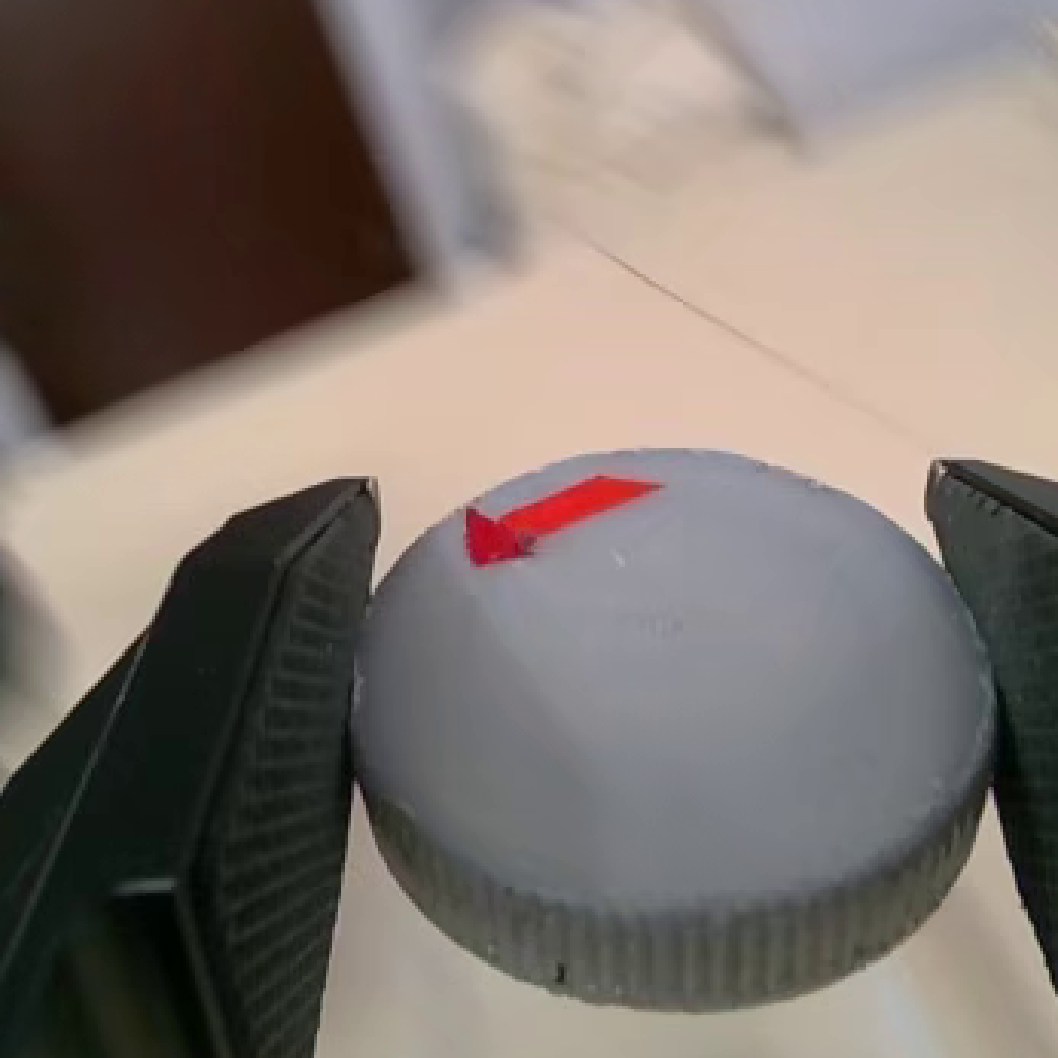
Give me the width of the grey lid, please. Answer in a sentence.

It's about 4.3 cm across.

